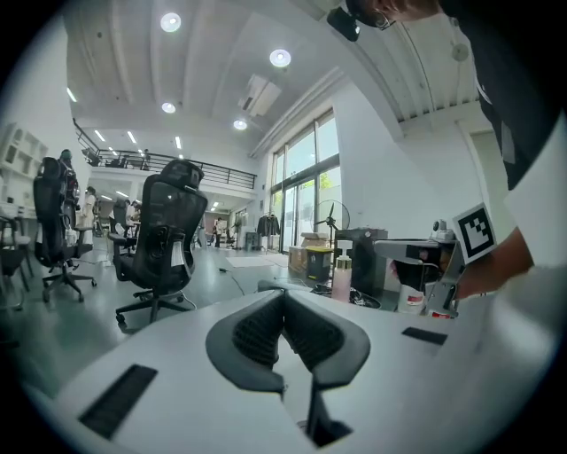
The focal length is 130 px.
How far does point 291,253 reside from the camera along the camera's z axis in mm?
3177

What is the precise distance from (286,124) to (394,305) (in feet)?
20.392

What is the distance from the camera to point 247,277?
2.266m

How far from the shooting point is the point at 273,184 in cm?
627.8

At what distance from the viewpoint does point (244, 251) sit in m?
5.534

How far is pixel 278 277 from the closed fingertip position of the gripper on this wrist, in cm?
243.2

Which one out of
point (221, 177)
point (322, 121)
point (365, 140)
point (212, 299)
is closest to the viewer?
point (212, 299)

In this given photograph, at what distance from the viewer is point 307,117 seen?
398.2cm

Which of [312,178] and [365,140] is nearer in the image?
[365,140]

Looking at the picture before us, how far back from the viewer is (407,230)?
1725mm

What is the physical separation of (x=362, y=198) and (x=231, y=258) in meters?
3.745

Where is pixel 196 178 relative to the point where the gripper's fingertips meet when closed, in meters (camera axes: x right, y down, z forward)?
(-0.618, -0.381, 0.718)

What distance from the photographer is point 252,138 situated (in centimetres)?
651.3

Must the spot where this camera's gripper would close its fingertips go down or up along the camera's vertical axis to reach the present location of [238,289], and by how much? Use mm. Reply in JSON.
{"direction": "down", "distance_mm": 831}

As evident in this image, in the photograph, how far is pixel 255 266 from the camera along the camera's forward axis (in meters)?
3.088

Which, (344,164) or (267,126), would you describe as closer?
(344,164)

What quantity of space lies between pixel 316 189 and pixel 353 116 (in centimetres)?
217.8

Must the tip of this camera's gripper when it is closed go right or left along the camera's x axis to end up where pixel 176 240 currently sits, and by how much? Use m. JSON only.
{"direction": "left", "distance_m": 0.709}

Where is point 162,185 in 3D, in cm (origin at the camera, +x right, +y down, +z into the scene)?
(-70.7, -23.1, 62.0)

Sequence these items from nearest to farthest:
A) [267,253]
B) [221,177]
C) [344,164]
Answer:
[344,164] → [267,253] → [221,177]

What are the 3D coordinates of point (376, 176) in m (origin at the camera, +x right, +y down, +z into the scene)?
(1.784, -0.917, 2.180)

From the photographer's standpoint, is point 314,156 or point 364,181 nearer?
point 364,181

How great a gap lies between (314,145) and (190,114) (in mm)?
6169

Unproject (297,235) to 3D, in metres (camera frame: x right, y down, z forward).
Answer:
(0.504, 0.360, 4.561)

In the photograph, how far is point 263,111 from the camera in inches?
177.30

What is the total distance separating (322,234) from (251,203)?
211.19 inches

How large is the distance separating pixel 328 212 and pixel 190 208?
10.565 feet
